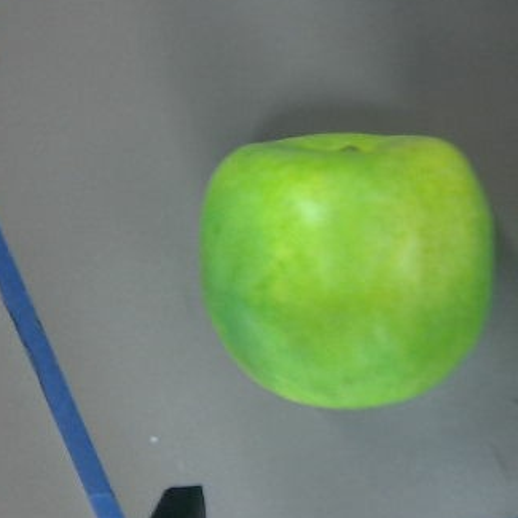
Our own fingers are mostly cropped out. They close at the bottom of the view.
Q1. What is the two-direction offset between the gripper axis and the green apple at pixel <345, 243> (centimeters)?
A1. left by 1.8 cm, then up by 5.3 cm

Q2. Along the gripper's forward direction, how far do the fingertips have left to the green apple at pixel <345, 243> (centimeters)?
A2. 2.0 cm

